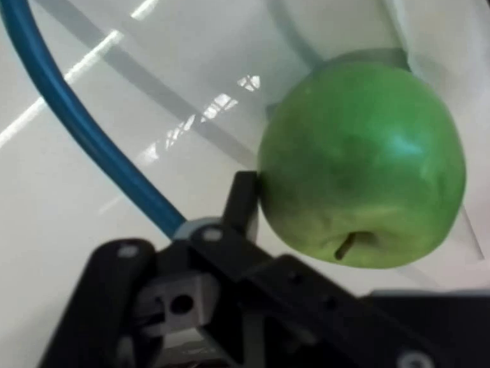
the green apple at (361, 162) width across (cm): 6.6
distance camera to the green apple at (361, 162) (cm): 13.7
